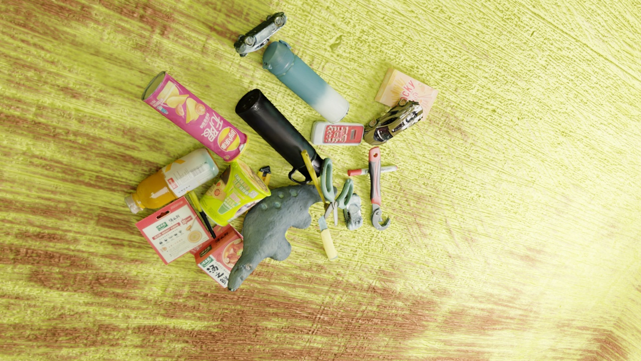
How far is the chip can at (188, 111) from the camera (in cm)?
89.7
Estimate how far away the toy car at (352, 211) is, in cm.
119.4
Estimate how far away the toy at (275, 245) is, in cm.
104.3
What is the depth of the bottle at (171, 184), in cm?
92.5
